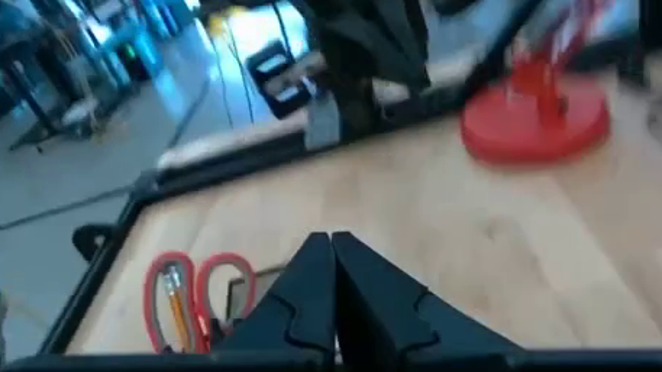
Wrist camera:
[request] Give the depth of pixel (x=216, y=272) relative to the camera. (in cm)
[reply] 51.4 cm.
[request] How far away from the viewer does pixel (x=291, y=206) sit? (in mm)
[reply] 569 mm.
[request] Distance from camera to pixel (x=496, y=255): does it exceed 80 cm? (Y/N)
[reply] N.
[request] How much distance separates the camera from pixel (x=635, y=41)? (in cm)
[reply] 57.5 cm.
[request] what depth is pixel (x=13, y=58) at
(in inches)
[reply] 139.6 in.
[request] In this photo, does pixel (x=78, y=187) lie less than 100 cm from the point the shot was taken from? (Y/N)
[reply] N.
